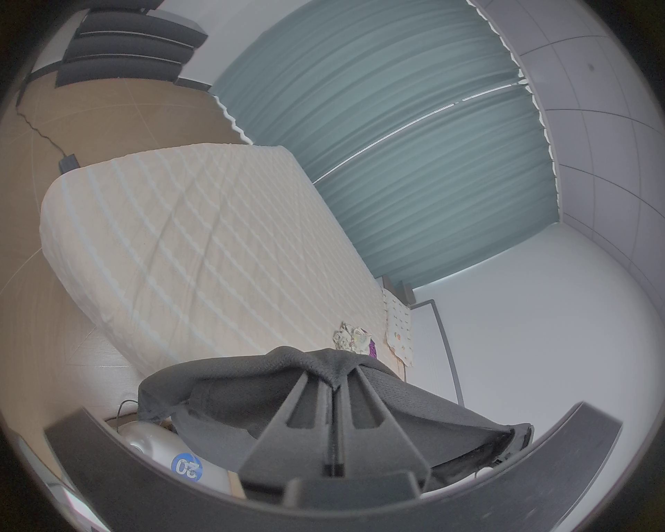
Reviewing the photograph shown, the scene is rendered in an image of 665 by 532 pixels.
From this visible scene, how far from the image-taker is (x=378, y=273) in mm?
2145

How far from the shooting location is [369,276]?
1614 mm

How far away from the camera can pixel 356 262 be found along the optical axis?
1495 millimetres

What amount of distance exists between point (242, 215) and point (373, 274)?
179.8 centimetres

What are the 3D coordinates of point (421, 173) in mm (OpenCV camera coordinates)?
(837, -849, 1450)

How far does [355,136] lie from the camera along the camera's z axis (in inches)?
54.75

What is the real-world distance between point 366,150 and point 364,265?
1060mm

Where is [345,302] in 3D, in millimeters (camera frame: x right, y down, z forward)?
(84, 215, 1027)

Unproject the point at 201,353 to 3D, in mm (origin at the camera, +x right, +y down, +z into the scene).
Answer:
(-289, 196, 321)

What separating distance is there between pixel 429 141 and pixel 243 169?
1548 mm

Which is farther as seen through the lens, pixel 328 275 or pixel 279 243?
pixel 328 275

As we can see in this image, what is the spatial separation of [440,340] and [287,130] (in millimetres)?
2410

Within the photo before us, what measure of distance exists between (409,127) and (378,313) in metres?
1.628

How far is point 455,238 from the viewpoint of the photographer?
1.709 m

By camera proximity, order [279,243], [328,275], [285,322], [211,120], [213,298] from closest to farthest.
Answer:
[213,298] < [285,322] < [279,243] < [328,275] < [211,120]

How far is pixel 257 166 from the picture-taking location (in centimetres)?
80.6

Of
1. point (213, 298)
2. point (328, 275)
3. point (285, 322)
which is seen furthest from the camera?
point (328, 275)

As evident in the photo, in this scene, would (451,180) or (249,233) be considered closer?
(249,233)

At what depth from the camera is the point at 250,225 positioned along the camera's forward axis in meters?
0.624

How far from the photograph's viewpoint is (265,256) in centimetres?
63.3

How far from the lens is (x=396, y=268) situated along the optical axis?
2.056m

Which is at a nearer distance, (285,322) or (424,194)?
(285,322)

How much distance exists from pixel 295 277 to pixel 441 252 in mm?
1788
